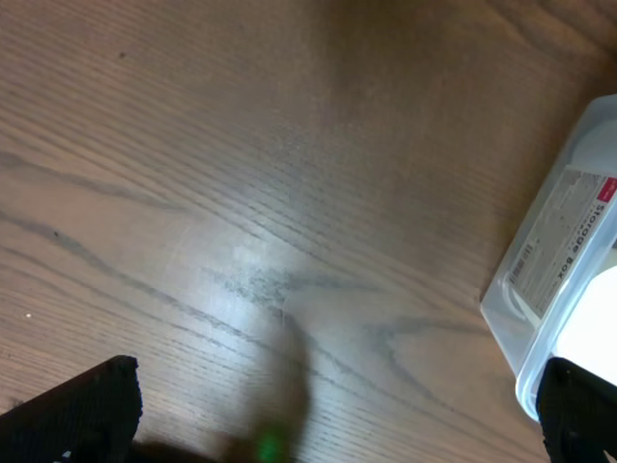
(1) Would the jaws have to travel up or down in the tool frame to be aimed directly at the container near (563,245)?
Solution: down
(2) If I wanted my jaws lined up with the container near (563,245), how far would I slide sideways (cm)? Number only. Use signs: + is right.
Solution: 11.9
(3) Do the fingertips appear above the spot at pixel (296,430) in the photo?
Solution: yes
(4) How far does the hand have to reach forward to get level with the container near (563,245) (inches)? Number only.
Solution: 4.7
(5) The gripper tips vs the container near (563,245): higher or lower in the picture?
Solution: lower
